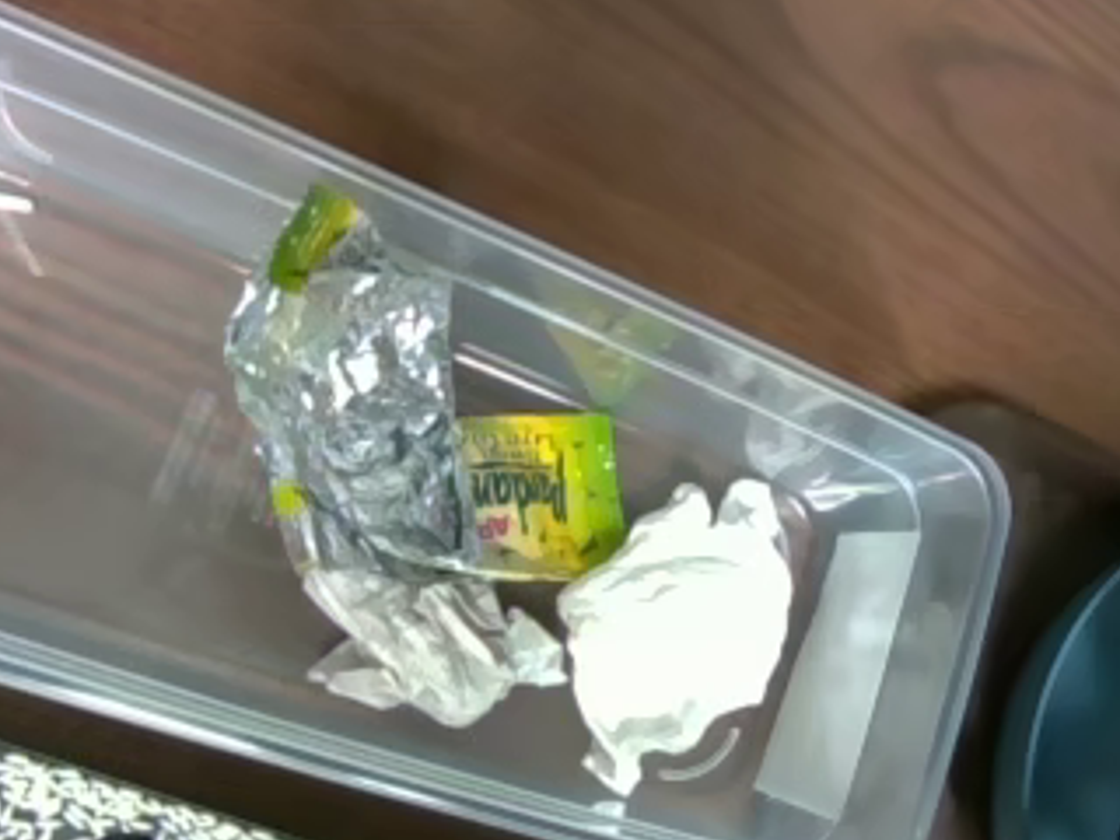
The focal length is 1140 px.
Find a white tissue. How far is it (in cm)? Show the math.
Location: (673, 614)
Edges: (576, 694), (781, 553)
Span in the image = sqrt((781 - 576)^2 + (694 - 553)^2) = 249 px
Real span: about 8.2 cm
Distance = focal length * real span / span in the image = 1140 * 8.2 / 249 = 37.5 cm
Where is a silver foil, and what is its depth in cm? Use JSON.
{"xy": [337, 348], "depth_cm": 27.4}
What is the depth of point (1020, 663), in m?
0.43
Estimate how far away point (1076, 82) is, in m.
0.47
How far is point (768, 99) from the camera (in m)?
0.42
